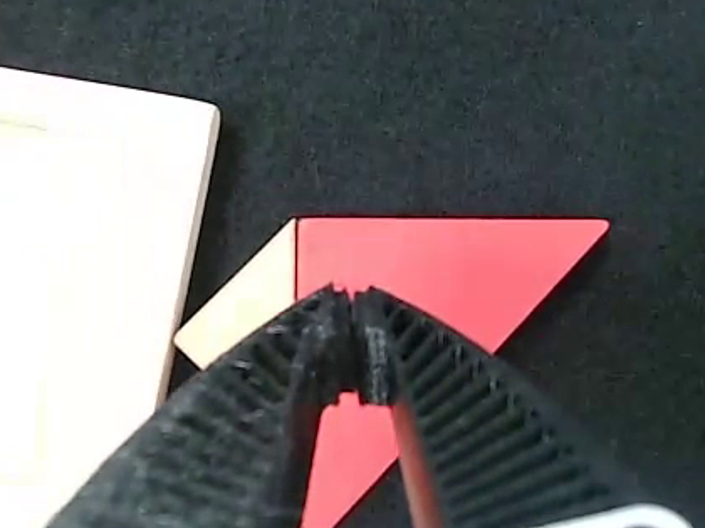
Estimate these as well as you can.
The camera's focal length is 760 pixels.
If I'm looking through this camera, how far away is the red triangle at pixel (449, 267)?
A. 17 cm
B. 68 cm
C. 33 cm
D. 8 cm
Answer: A
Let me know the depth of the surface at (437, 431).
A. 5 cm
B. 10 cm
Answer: B
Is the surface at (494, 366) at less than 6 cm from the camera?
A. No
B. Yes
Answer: A
